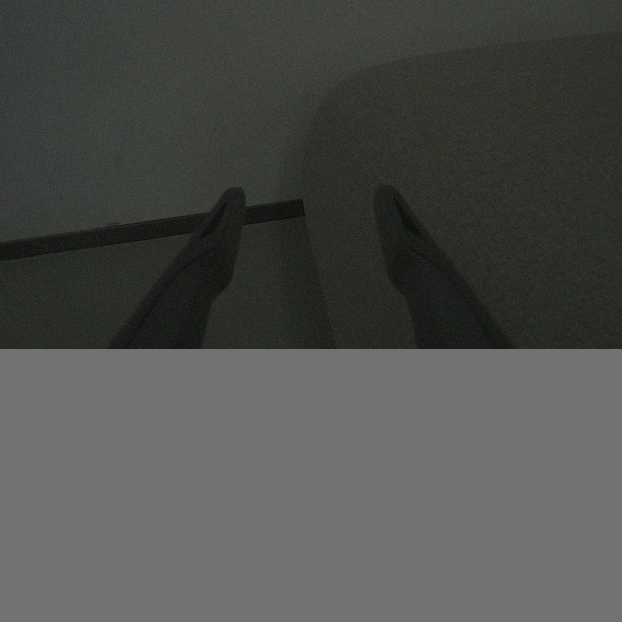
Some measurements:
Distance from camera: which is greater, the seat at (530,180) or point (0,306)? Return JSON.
{"result": "point (0,306)"}

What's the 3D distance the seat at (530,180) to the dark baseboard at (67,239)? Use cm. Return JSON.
{"result_cm": 69.4}

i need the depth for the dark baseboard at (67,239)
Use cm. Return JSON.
{"result_cm": 56.4}

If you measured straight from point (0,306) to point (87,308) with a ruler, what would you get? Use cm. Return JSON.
{"result_cm": 15.8}

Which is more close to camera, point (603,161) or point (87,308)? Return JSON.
{"result": "point (603,161)"}

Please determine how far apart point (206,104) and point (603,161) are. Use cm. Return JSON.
{"result_cm": 41.5}

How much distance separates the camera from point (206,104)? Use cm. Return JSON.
{"result_cm": 44.9}

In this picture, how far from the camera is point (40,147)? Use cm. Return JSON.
{"result_cm": 44.3}

